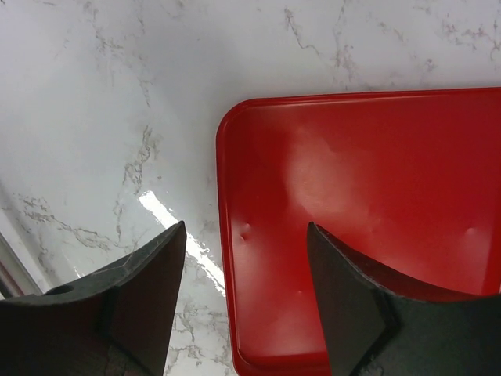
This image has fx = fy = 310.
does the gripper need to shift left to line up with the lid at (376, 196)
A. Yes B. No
B
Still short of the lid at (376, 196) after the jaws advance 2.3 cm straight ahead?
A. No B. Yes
B
